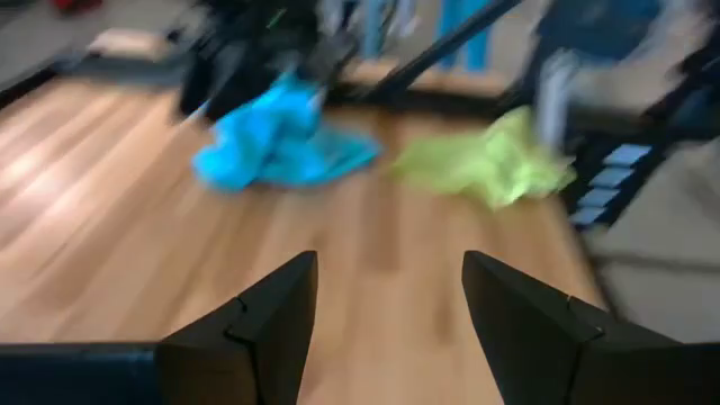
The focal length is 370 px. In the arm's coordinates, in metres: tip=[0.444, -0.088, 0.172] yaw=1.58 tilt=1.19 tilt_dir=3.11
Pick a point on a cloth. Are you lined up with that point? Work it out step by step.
Cloth: at (491, 164)
Where the gripper would land, going straight down: below the image
Gap right in the image ~ 0.157 m
Gap up in the image ~ 0.288 m
Image right, in the arm's axes = (cos(yaw), sin(yaw)) = (cos(1.58), sin(1.58)) = (-0.009, 1.000)
Image up, in the arm's axes = (-sin(yaw), cos(yaw)) = (-1.000, -0.009)
Move = gap right * image right + gap up * image up = 0.157 * (-0.009, 1.000) + 0.288 * (-1.000, -0.009) = (-0.289, 0.154) m
New position = tip + move = (0.444, -0.088) + (-0.289, 0.154) = (0.155, 0.066) m
Distance to move = sqrt((-0.289)**2 + 0.154**2) = 0.327 m
Lined up (within 0.02 m)? 0.327 >= 0.02, so no
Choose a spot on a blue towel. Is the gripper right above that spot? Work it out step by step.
Blue towel: at (276, 147)
Where the gripper would land, going straight down: below the image
Gap right in the image ~ -0.097 m
Gap up in the image ~ 0.287 m
Image right, in the arm's axes = (cos(yaw), sin(yaw)) = (cos(1.58), sin(1.58)) = (-0.009, 1.000)
Image up, in the arm's axes = (-sin(yaw), cos(yaw)) = (-1.000, -0.009)
Move = gap right * image right + gap up * image up = -0.097 * (-0.009, 1.000) + 0.287 * (-1.000, -0.009) = (-0.286, -0.100) m
New position = tip + move = (0.444, -0.088) + (-0.286, -0.100) = (0.158, -0.188) m
Distance to move = sqrt((-0.286)**2 + (-0.100)**2) = 0.303 m
Lined up (within 0.02 m)? 0.303 >= 0.02, so no
